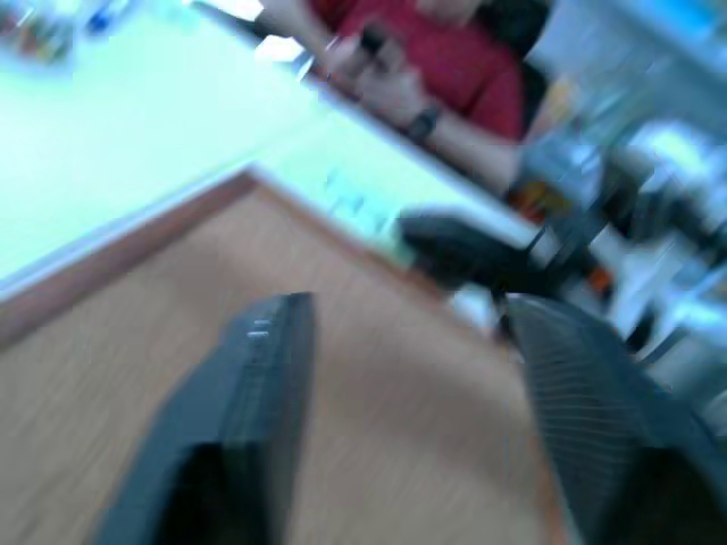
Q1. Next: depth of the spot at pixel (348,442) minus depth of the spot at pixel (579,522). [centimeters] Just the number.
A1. 13.6

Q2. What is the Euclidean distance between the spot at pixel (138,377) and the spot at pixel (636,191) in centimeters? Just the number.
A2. 21.8

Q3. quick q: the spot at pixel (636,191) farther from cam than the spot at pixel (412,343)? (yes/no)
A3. no

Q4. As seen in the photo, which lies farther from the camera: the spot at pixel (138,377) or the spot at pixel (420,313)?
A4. spot at pixel (420,313)

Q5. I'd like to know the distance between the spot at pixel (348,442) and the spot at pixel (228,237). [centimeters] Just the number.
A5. 13.5

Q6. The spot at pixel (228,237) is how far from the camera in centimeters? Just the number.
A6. 26.3

